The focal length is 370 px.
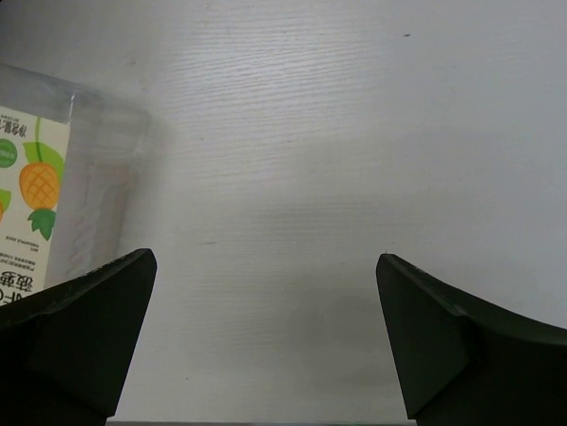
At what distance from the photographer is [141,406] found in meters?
0.315

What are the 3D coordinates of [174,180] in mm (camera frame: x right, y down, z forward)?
(-85, -25, 289)

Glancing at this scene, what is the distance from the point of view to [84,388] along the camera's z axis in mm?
97

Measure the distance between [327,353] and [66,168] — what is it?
0.742ft

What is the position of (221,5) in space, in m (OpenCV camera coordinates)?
(-0.045, -0.151, 0.271)

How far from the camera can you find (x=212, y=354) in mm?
303

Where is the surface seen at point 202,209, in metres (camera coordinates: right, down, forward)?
(-0.063, -0.002, 0.289)

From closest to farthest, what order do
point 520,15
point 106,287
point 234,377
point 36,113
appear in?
point 106,287 < point 36,113 < point 520,15 < point 234,377

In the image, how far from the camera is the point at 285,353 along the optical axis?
0.297m

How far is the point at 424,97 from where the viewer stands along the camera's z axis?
0.873ft

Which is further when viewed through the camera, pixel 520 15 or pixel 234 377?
pixel 234 377

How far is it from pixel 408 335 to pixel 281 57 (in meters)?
0.223

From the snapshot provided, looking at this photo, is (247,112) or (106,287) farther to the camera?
(247,112)

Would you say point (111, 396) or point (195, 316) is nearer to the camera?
point (111, 396)

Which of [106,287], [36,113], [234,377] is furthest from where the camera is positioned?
[234,377]

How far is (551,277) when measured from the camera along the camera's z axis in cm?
27.2

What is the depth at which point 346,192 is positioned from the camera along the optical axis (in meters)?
0.278

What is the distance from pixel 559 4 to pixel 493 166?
0.114 meters

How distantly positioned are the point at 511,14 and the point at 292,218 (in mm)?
206

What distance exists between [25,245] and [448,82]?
297 millimetres

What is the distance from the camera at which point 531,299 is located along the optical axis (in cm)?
27.5

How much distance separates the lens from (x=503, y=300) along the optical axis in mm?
277

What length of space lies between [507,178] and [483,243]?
50 millimetres
